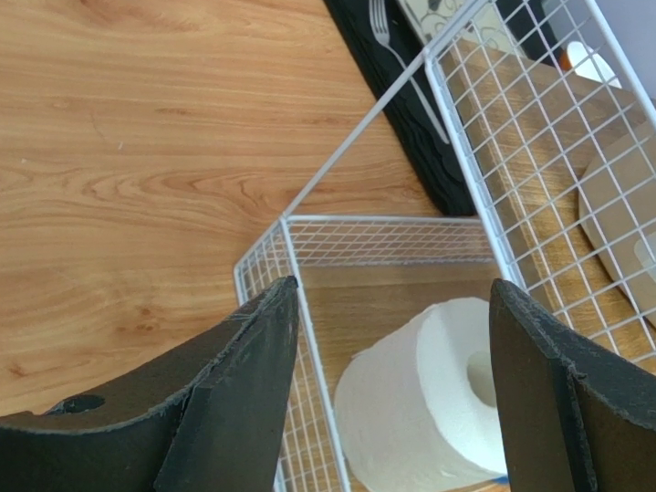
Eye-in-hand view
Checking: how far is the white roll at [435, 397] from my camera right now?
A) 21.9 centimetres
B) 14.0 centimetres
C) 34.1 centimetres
C) 34.1 centimetres
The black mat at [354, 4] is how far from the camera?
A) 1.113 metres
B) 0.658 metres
B) 0.658 metres
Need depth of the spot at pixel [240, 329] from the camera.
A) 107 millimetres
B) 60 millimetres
A) 107 millimetres
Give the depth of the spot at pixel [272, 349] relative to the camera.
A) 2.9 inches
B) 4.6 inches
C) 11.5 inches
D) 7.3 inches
B) 4.6 inches
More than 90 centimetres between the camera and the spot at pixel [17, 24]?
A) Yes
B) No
B) No
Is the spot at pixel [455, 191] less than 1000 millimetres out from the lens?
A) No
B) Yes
B) Yes
